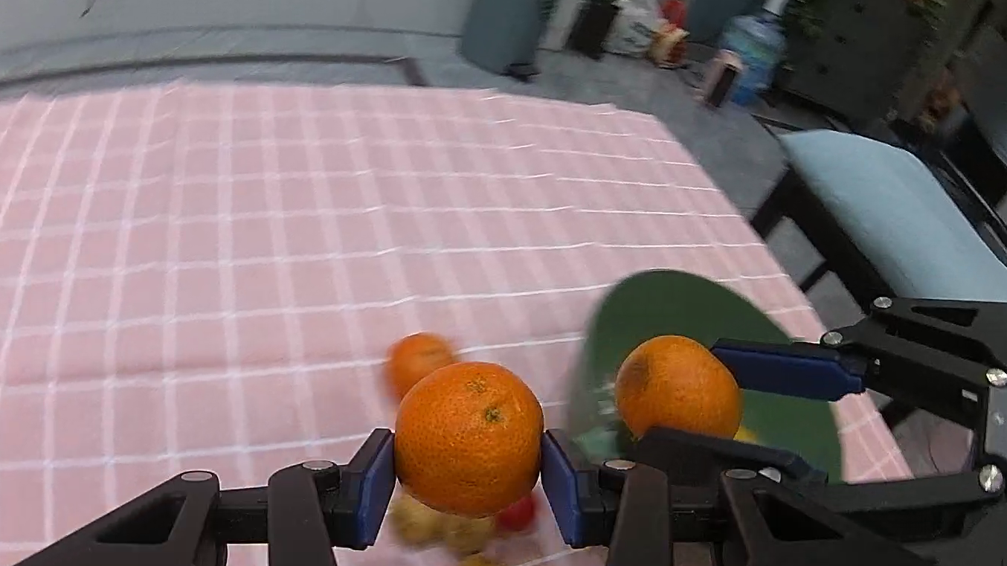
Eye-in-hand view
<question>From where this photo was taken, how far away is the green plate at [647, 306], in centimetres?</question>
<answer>34.8 centimetres</answer>
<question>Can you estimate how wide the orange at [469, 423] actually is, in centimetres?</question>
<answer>3.9 centimetres</answer>
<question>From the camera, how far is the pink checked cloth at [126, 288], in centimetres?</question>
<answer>30.7 centimetres</answer>
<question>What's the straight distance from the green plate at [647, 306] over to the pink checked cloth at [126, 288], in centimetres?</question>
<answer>33.9 centimetres</answer>
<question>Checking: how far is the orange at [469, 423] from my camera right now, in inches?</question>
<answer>5.5 inches</answer>
